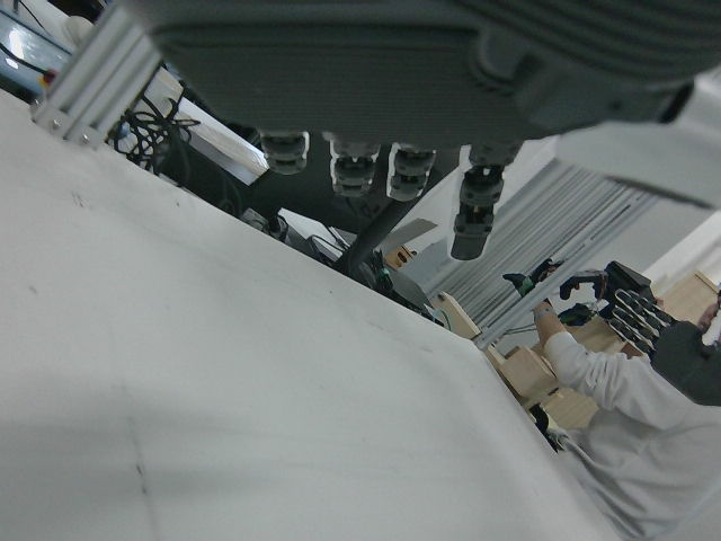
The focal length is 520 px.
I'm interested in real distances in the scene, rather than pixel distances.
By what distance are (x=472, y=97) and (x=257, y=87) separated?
0.121 ft

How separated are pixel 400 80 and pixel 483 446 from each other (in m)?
0.872

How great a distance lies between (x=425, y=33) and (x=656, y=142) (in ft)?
0.232

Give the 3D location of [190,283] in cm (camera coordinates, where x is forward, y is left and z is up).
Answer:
(54.5, 17.9, -1.6)

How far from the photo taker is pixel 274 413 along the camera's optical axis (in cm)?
48.7

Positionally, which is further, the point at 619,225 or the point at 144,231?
the point at 619,225

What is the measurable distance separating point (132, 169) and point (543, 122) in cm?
62.8

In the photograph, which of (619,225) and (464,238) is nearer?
(464,238)

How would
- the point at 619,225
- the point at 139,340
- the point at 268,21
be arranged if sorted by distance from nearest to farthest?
the point at 268,21, the point at 139,340, the point at 619,225

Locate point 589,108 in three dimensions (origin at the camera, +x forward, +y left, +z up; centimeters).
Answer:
(8.5, -3.7, 2.6)

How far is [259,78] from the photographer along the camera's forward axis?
0.284 ft

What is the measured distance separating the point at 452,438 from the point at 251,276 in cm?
38.8

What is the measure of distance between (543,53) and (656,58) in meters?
0.015

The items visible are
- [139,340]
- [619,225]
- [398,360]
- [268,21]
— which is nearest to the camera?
[268,21]

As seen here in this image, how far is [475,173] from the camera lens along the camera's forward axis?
7.95 inches

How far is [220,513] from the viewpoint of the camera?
0.354 metres

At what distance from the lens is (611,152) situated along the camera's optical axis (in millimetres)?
124

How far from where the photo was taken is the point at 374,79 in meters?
0.086

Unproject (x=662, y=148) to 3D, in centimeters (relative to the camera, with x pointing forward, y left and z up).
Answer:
(12.1, -7.0, 2.8)

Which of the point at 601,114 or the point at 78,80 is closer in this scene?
the point at 601,114

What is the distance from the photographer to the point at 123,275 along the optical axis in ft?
1.543

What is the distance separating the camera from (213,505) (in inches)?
13.97

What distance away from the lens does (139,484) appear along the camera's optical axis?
324 millimetres
